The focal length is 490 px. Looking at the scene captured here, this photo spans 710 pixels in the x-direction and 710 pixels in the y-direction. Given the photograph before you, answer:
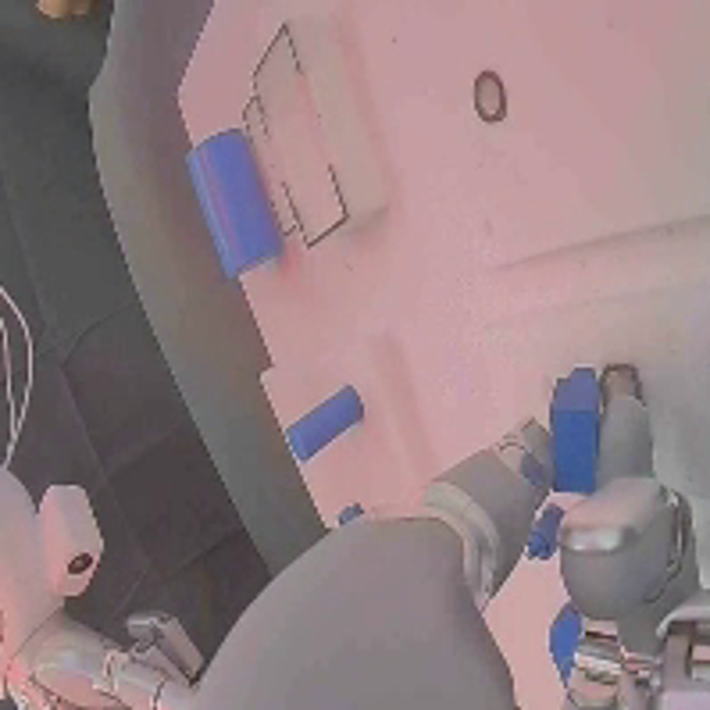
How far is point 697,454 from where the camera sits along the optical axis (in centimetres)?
11.0

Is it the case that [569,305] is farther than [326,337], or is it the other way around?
[326,337]

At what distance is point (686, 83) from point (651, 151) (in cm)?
1.6

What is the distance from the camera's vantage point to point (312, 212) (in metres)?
0.209

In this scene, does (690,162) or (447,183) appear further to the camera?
(447,183)

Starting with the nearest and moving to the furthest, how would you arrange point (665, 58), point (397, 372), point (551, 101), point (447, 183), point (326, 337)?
point (665, 58), point (551, 101), point (447, 183), point (397, 372), point (326, 337)

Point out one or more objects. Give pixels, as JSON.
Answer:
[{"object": "small blue peg", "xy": [576, 426]}]

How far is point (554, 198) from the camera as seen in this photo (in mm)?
128

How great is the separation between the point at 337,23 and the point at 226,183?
0.100 meters

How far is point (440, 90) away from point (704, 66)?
8.3 centimetres

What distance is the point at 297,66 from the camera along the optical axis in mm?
185

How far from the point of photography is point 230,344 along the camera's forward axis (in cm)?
43.5

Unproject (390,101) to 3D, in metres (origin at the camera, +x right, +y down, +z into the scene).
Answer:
(0.009, -0.073, 0.175)

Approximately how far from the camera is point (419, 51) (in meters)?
0.156

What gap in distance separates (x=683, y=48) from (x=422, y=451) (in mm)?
175

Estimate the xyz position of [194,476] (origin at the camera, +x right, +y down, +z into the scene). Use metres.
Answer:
(-0.372, 0.200, 1.108)

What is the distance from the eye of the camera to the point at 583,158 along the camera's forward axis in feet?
0.385

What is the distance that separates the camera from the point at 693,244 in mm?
102
